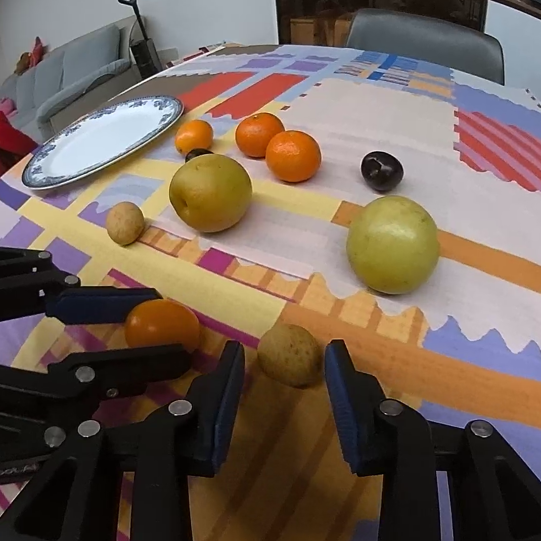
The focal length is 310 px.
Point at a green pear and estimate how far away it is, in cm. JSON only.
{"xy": [393, 246], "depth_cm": 13.5}
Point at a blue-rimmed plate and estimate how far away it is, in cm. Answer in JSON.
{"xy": [106, 135], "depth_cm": 31.7}
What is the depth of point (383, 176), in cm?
19.7
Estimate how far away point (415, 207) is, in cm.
13.8
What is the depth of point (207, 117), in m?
0.32
